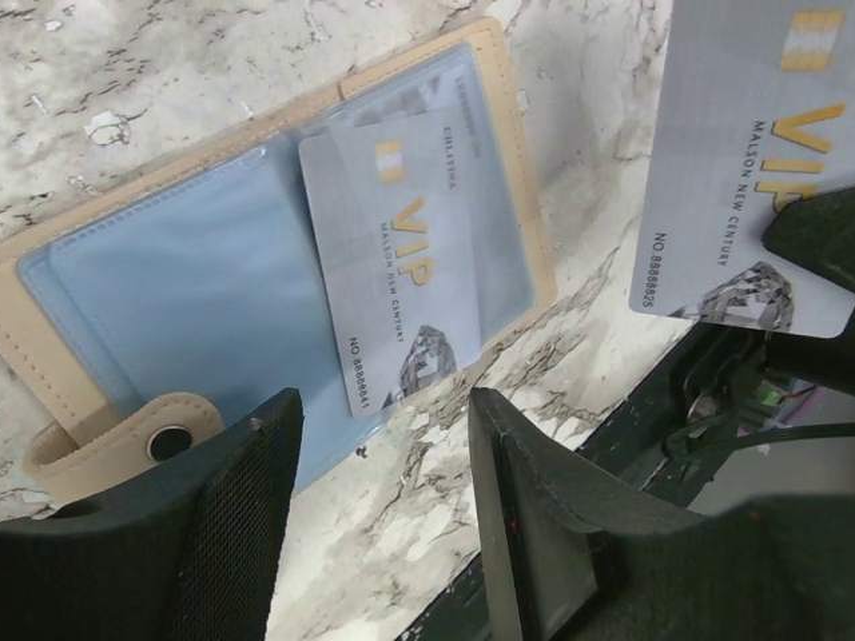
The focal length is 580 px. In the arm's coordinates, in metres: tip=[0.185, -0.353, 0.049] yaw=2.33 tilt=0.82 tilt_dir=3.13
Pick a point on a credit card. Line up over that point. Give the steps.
Credit card: at (810, 87)
Going straight down, the gripper lands at: (325, 363)
Error right in the image ≈ 0.068 m
Error up in the image ≈ 0.075 m
Image right, in the arm's axes = (cos(yaw), sin(yaw)) = (cos(2.33), sin(2.33)) = (-0.688, 0.725)
Image up, in the arm's axes = (-sin(yaw), cos(yaw)) = (-0.725, -0.688)
Move = error right · image right + error up · image up = 0.068 · (-0.688, 0.725) + 0.075 · (-0.725, -0.688) = (-0.101, -0.002) m
New position = tip + move = (0.185, -0.353) + (-0.101, -0.002) = (0.084, -0.355) m
Distance to move = √((-0.101)² + (-0.002)²) = 0.101 m
Lined up before the move (within 0.02 m)? 0.101 ≥ 0.02, so no
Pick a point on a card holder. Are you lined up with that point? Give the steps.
Card holder: at (164, 290)
Going straight down, the gripper lands at: (325, 363)
Error right in the image ≈ -0.043 m
Error up in the image ≈ 0.029 m
Image right, in the arm's axes = (cos(yaw), sin(yaw)) = (cos(2.33), sin(2.33)) = (-0.688, 0.725)
Image up, in the arm's axes = (-sin(yaw), cos(yaw)) = (-0.725, -0.688)
Move = error right · image right + error up · image up = -0.043 · (-0.688, 0.725) + 0.029 · (-0.725, -0.688) = (0.009, -0.051) m
New position = tip + move = (0.185, -0.353) + (0.009, -0.051) = (0.194, -0.404) m
Distance to move = √(0.009² + (-0.051)²) = 0.052 m
Lined up (within 0.02 m)? 0.052 ≥ 0.02, so no
